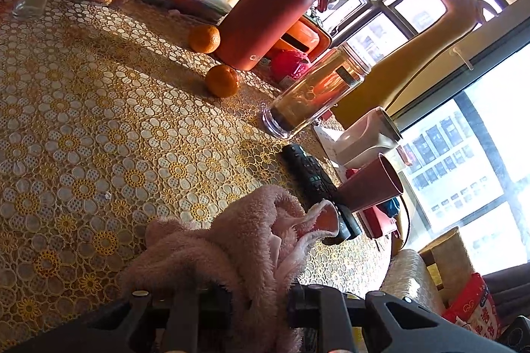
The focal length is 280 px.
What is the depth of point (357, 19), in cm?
223.3
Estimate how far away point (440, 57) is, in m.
0.847
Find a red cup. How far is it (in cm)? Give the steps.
Position in the image: (375, 183)
Edges: (357, 170), (381, 202)
Size in the image = sqrt((381 - 357)^2 + (202 - 170)^2) = 40 px
Real size ≈ 6.4 cm
Depth = focal length * real size / size in the image = 280 * 6.4 / 40 = 44.8 cm
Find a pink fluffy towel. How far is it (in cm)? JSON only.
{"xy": [254, 249], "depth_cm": 11.4}
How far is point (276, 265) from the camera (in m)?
0.118
